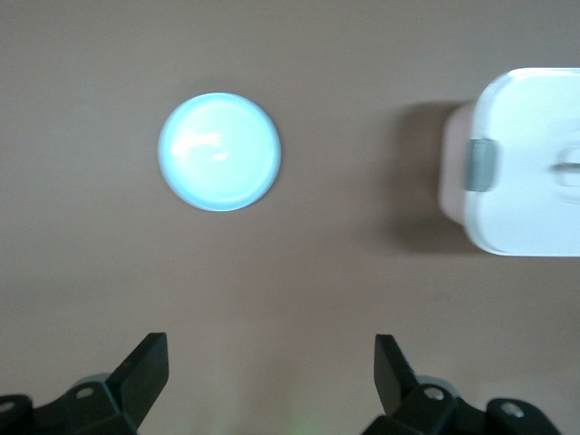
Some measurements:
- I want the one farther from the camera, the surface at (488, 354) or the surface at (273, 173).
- Of the surface at (488, 354) and the surface at (273, 173), the one farther from the camera is the surface at (488, 354).
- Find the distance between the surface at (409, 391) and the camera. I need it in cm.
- The surface at (409, 391) is at a depth of 11.2 centimetres.
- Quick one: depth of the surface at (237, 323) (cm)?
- The surface at (237, 323) appears at a camera distance of 63.0 centimetres.
